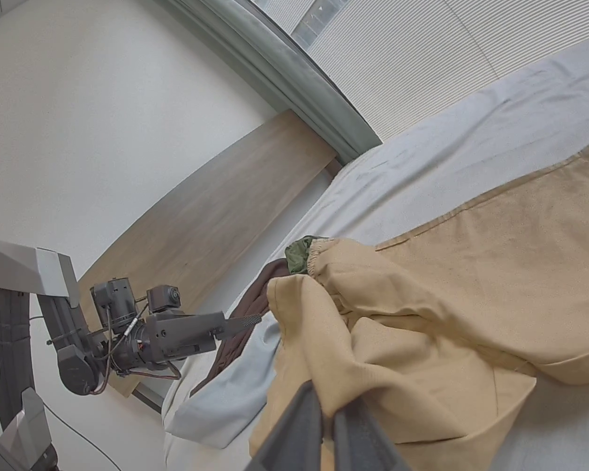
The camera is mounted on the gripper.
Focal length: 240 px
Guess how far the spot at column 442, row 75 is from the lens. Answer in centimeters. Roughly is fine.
It's roughly 86 centimeters from the lens.
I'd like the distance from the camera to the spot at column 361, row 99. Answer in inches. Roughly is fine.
The depth is 47 inches.
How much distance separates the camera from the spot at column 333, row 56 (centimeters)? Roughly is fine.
About 111 centimeters.
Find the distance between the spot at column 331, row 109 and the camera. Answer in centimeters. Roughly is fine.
Somewhere near 116 centimeters.
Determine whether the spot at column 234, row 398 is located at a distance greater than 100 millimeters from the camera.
Yes.
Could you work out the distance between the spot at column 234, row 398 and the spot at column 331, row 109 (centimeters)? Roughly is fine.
~125 centimeters
